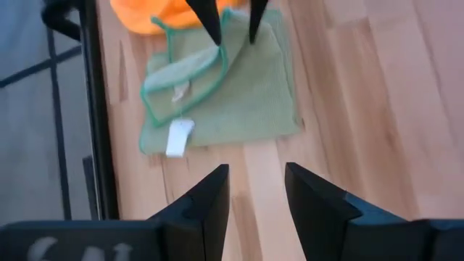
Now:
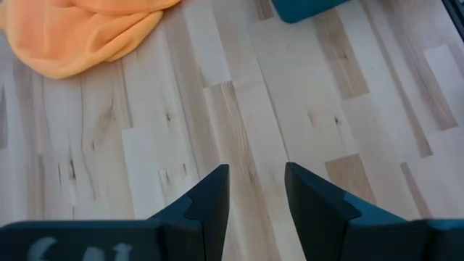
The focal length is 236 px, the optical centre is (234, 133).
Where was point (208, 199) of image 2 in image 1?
on the gripper
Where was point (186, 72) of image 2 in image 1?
[306, 9]
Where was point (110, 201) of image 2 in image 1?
[221, 154]
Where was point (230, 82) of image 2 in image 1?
[366, 18]
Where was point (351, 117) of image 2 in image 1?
out of view
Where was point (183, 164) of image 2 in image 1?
[302, 119]
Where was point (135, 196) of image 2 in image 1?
[247, 150]
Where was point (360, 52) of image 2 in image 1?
out of view
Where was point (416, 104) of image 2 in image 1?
out of view
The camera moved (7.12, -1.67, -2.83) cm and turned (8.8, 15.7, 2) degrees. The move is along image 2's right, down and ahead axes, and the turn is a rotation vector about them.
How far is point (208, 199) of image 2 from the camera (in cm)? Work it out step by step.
Match in image 1: it moves with the camera, so can't triangulate
Depth ≈ 7.0 cm
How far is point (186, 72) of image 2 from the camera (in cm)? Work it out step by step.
Match in image 1: (306, 9)
Lens distortion: small
Corrected for the turn = (306, 9) rotated by (-8.8, -15.7, -2) degrees = (234, 55)
Shift in x = 234 - 186 = 48 px
Pixels from centre = 234 - 234 = 0 px
Depth = (focal length · move right - pixels from centre · move ahead) / shift = (236 · 7.12 - 0 · (-2.83)) / 48 = (1680.32 - 0) / 48 = 1680.32 / 48 = 35.0 cm
